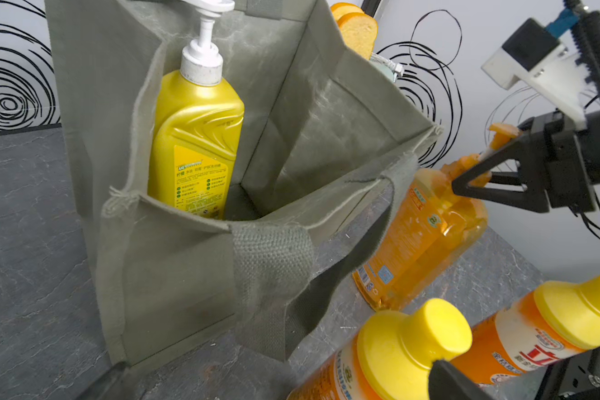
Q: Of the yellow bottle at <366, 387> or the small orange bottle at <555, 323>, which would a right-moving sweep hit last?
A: The small orange bottle
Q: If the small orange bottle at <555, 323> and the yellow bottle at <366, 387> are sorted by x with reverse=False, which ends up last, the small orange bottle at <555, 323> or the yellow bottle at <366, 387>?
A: The small orange bottle
